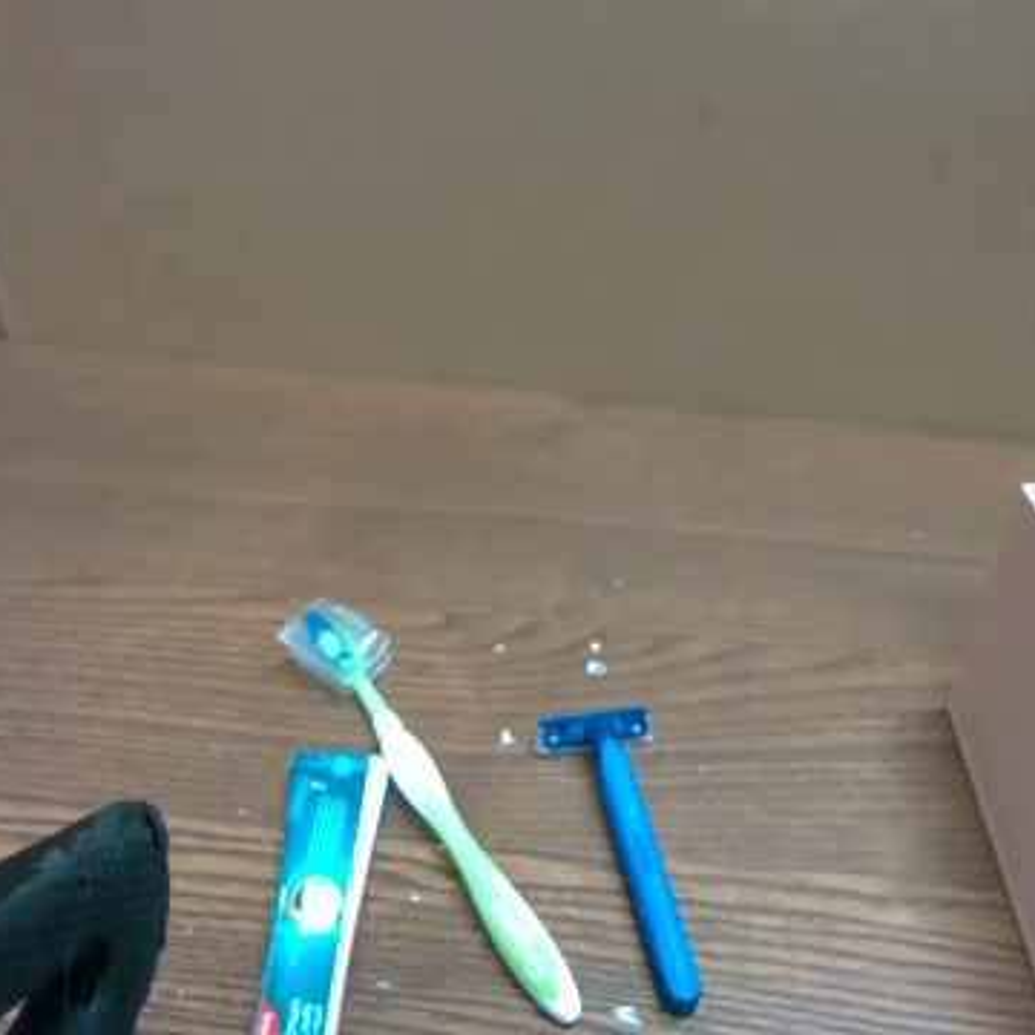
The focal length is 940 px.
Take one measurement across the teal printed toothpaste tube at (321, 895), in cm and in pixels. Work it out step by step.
Real span ≈ 2.2 cm
Opposite edges: (280, 889), (359, 901)
Span in pixels = √((359 - 280)² + (901 - 889)²) = 80 px
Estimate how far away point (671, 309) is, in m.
0.59
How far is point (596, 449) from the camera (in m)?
0.55
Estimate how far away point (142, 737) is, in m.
0.32
